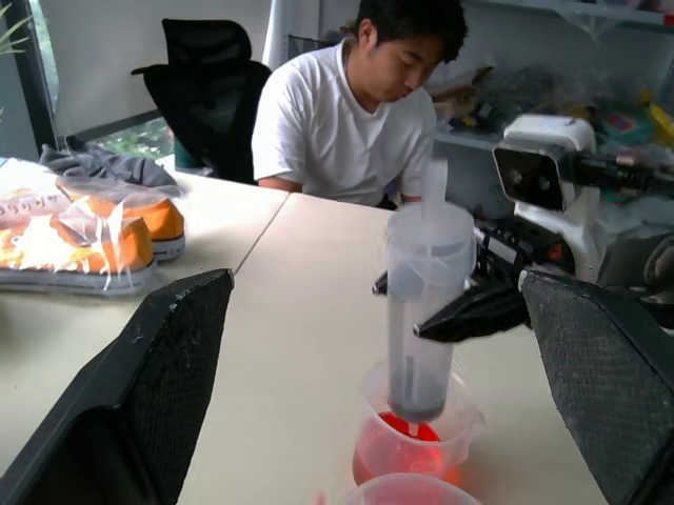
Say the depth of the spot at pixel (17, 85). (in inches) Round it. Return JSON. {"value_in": 34}
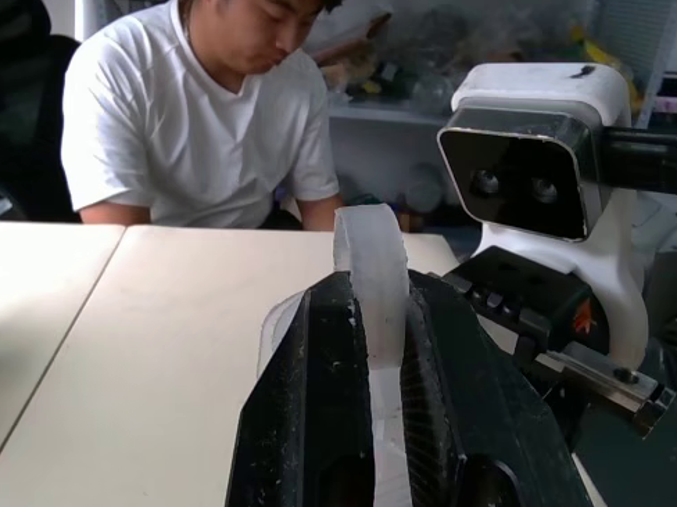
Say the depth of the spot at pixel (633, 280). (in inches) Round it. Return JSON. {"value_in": 7}
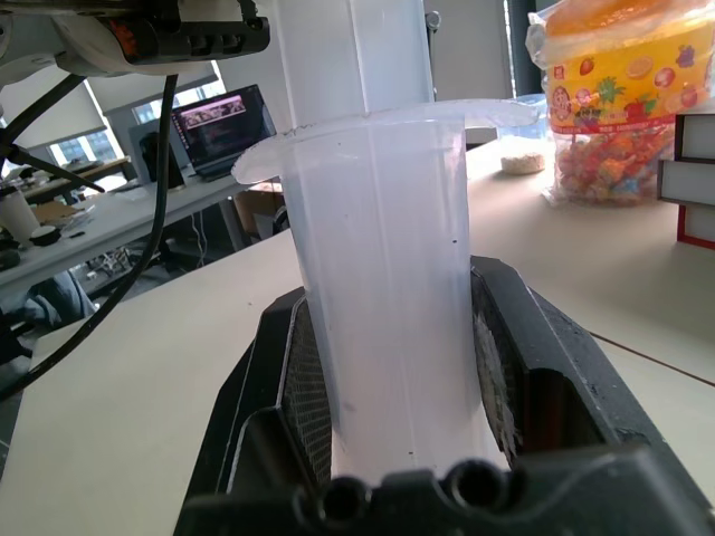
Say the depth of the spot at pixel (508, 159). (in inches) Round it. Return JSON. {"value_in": 25}
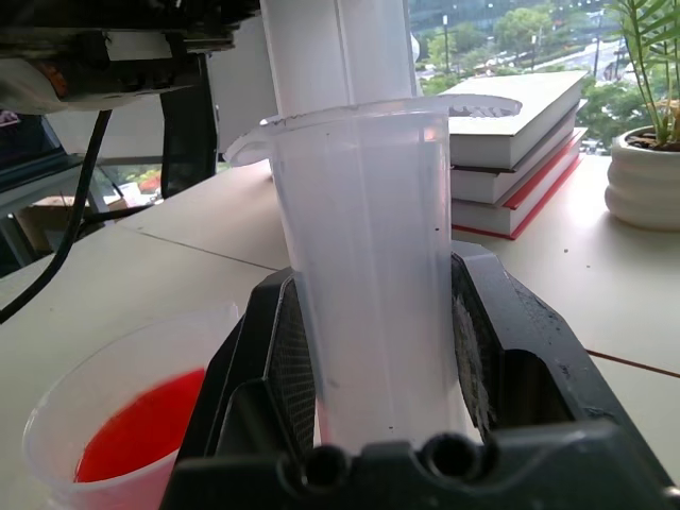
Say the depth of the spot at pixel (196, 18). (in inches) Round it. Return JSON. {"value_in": 5}
